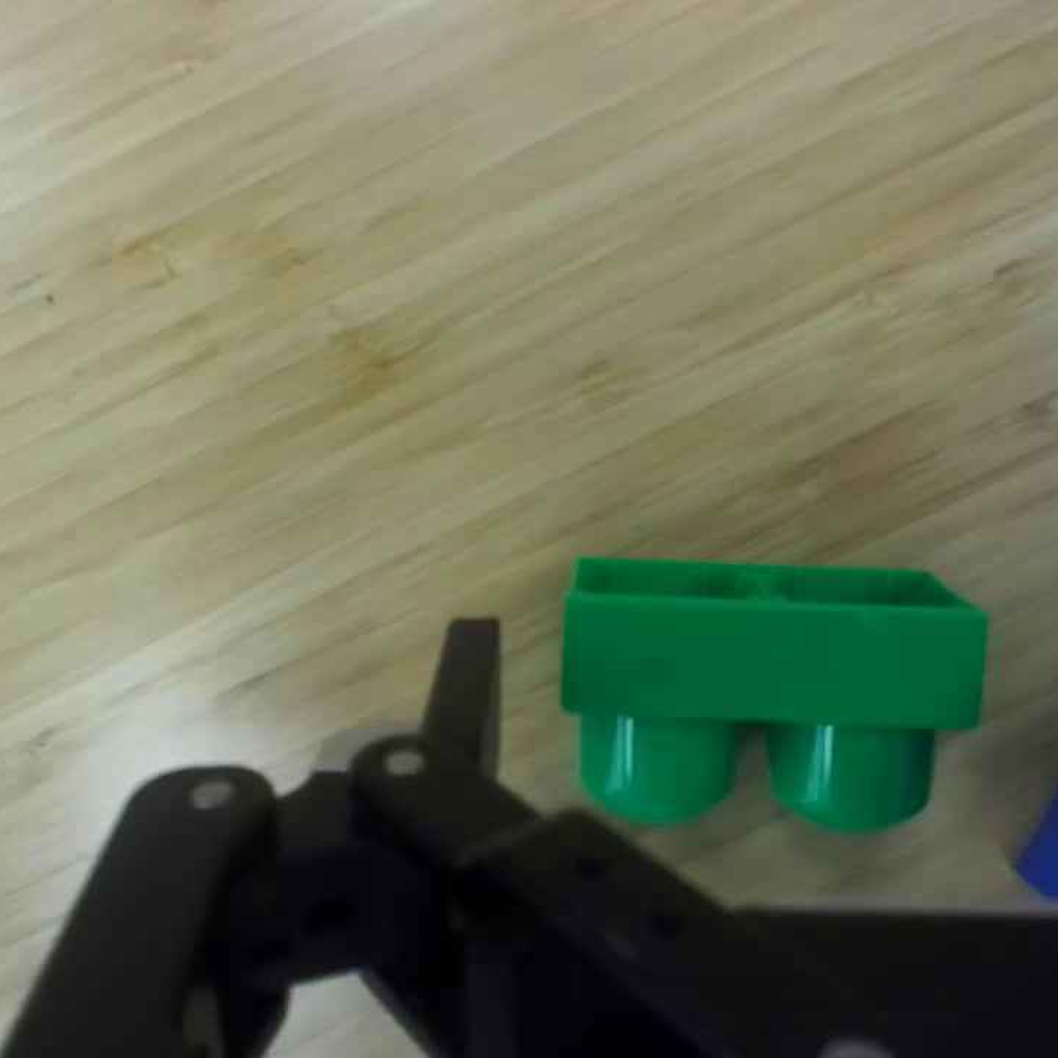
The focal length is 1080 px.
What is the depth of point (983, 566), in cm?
18.6
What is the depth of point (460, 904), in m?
0.097
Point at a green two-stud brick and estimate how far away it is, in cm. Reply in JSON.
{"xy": [830, 656], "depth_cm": 14.8}
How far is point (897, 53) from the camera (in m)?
0.182
